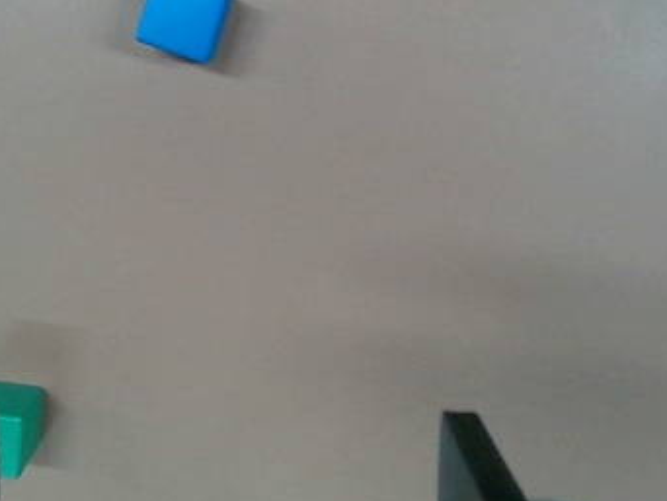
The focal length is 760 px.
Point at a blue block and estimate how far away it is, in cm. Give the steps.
Position in the image: (186, 10)
Edge pixels: (144, 4), (220, 29)
Size in the image = sqrt((220 - 144)**2 + (29 - 4)**2) = 80 px
Physical size ~ 5.2 cm
Depth = focal length * physical size / size in the image = 760 * 5.2 / 80 = 49.4 cm
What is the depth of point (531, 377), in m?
0.58
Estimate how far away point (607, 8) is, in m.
0.54
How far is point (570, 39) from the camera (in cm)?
54.2
